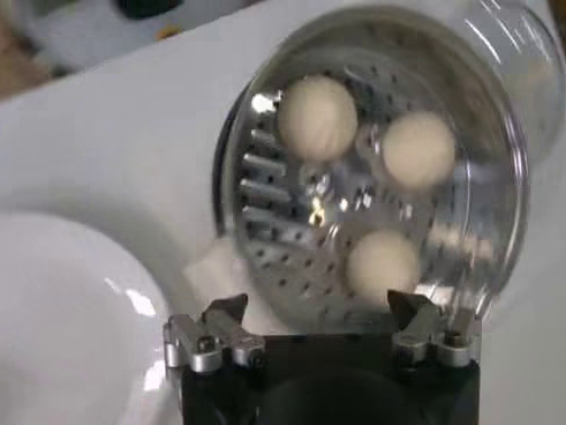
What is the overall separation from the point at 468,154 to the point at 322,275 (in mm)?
215

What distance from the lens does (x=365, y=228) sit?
384 mm

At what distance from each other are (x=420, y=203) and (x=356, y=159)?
89 millimetres

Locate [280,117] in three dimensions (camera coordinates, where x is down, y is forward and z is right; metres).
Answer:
(-0.087, 0.349, -0.001)

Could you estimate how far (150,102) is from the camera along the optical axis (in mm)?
470

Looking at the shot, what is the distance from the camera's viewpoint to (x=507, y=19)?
0.614 meters

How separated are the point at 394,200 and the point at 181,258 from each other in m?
0.268

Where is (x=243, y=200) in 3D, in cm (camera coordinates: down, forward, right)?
(-1.1, 35.2, -3.5)

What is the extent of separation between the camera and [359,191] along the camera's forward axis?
0.383 metres

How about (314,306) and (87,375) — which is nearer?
(314,306)

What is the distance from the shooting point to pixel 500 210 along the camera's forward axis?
37.5cm

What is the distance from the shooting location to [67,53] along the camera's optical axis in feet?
3.040

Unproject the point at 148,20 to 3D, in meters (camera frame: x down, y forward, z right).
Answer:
(-0.461, 0.938, -0.322)

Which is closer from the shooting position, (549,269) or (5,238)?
(5,238)

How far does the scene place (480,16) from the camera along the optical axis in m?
0.597

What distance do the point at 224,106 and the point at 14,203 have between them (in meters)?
0.259

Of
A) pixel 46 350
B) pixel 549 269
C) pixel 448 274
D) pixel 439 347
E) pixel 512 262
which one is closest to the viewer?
pixel 439 347

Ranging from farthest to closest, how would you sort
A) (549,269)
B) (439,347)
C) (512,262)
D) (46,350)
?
(549,269) → (46,350) → (512,262) → (439,347)

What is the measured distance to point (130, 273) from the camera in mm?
444

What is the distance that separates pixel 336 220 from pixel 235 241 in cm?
12.8

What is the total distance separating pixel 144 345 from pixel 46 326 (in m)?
0.107

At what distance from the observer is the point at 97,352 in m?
0.451
